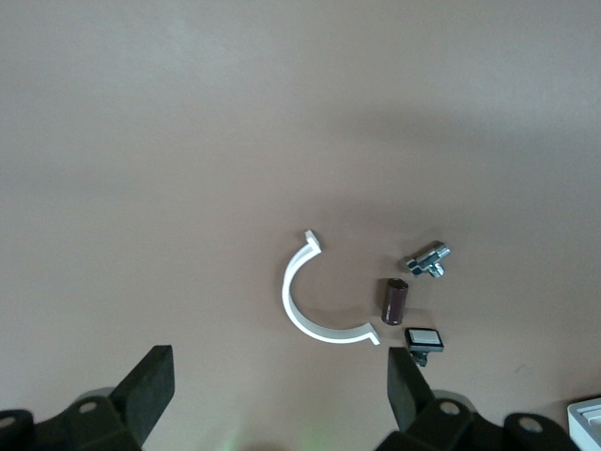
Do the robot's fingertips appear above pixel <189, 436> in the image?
Yes.
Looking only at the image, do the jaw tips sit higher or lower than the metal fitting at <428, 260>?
Lower.
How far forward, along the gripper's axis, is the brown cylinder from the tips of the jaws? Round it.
Around 34 cm.
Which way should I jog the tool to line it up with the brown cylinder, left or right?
Right.
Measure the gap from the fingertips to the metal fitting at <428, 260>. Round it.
Around 37 cm.
